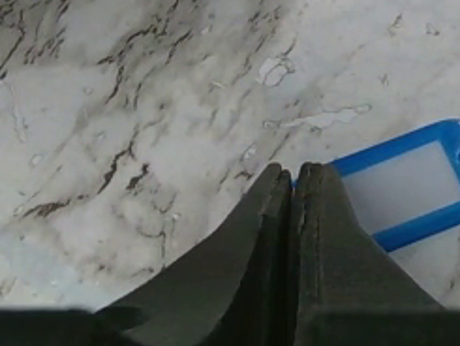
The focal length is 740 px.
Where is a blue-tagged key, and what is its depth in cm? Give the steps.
Location: (425, 183)
Endpoints: (410, 132), (446, 231)
Apparent span = sqrt((446 - 410)^2 + (231 - 132)^2) = 105 px
True span ≈ 2.2 cm
Depth = focal length * true span / apparent span = 740 * 2.2 / 105 = 15.5 cm
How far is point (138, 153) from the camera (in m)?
0.165
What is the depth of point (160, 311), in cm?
7.7
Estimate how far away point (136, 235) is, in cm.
15.5
